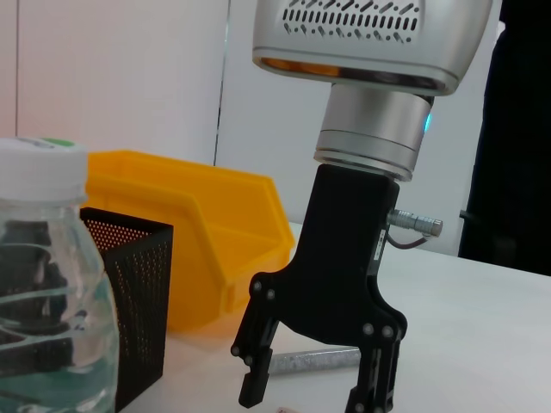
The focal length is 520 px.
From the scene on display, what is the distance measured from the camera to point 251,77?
2.795 ft

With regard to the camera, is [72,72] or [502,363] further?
[72,72]

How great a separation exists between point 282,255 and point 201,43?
434 mm

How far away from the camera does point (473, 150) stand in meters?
0.768

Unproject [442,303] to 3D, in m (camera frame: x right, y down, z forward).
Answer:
(0.187, 0.103, 0.572)

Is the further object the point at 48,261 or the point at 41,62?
the point at 41,62

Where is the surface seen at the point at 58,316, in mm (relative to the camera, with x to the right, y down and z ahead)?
(-71, 36, 178)

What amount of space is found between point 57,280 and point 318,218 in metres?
0.114

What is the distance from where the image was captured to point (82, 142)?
1.968 ft

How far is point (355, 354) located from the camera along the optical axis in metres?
0.412

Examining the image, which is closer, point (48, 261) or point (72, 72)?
point (48, 261)

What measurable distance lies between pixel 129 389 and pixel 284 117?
587 millimetres

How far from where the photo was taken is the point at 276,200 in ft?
1.677

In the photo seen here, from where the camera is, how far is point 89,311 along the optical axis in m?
0.188

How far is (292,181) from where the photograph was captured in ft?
2.813

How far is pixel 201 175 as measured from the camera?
20.97 inches

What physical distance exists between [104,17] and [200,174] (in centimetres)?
22.2

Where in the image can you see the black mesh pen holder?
(130, 301)
